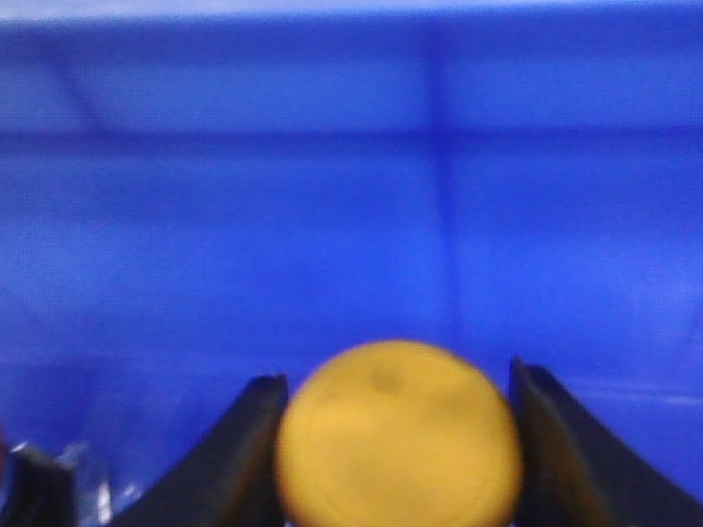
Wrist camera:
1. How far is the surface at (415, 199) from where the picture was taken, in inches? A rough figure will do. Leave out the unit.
6
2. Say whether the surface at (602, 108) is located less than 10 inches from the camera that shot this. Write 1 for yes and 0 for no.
1
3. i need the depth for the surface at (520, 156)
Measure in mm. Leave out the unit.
141
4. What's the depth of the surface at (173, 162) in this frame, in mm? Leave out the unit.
156
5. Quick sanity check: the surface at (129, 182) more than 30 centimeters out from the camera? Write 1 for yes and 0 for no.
0
